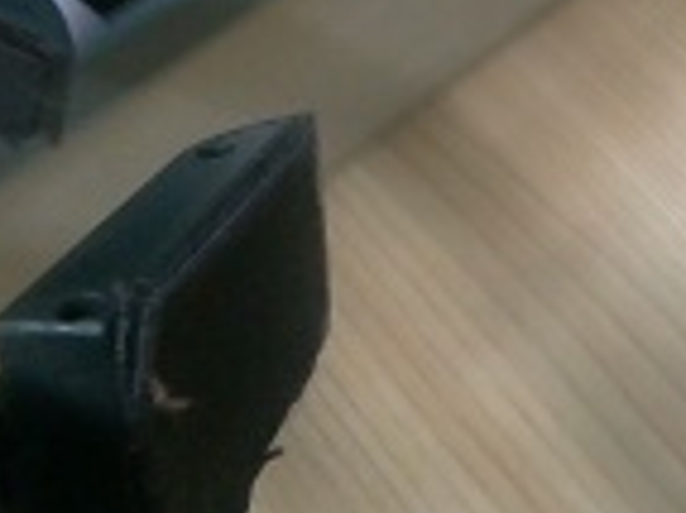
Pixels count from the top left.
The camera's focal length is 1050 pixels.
The z-distance from the camera to point [563, 16] is 0.270 metres.
The camera depth at point [50, 424] is 0.072 metres.
The camera sees point [554, 381] at a depth of 0.233 metres.
From where the picture was taken, point [160, 222] is about 0.081 metres away.
